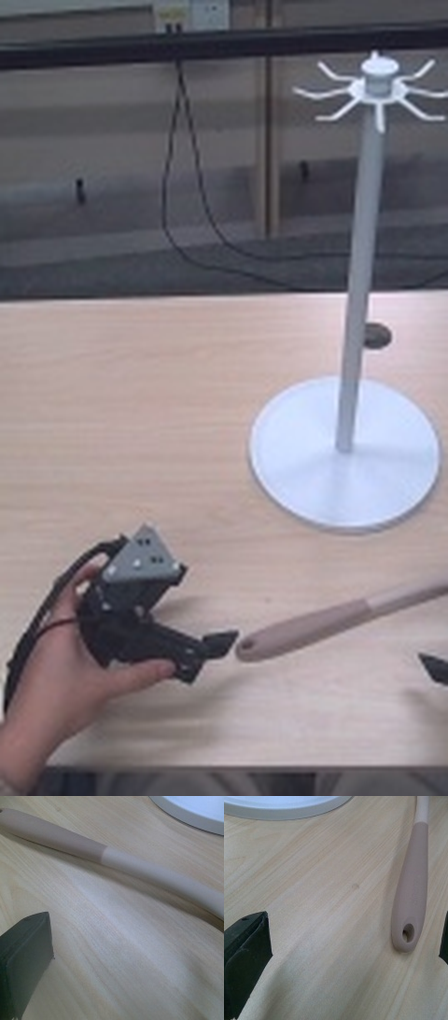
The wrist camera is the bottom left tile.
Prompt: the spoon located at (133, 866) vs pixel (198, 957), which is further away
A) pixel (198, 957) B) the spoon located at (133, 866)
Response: B) the spoon located at (133, 866)

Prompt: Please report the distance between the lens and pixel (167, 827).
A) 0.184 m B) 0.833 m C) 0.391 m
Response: A) 0.184 m

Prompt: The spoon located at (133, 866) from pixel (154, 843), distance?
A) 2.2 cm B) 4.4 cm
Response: B) 4.4 cm

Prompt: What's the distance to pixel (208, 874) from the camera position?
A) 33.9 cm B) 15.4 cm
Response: B) 15.4 cm

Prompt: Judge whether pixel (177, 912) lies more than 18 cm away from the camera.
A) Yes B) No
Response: B) No

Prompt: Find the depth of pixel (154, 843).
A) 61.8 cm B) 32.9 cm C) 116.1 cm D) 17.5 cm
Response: D) 17.5 cm

